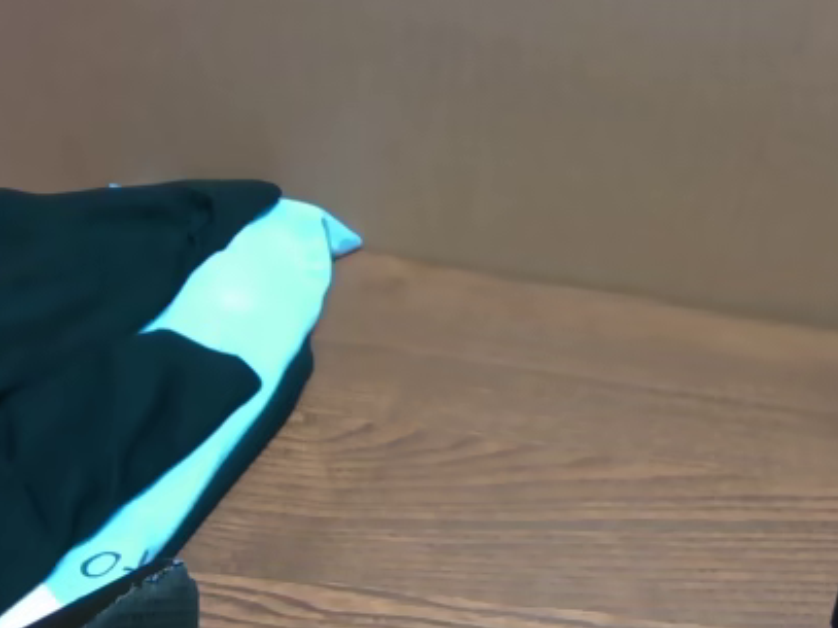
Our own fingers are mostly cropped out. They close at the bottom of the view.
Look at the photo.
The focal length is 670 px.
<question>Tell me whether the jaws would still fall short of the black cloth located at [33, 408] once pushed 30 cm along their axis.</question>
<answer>no</answer>
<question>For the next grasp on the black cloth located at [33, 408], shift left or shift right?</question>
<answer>left</answer>
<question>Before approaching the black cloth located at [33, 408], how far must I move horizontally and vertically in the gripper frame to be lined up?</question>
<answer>left: 21.5 cm, down: 7.6 cm</answer>
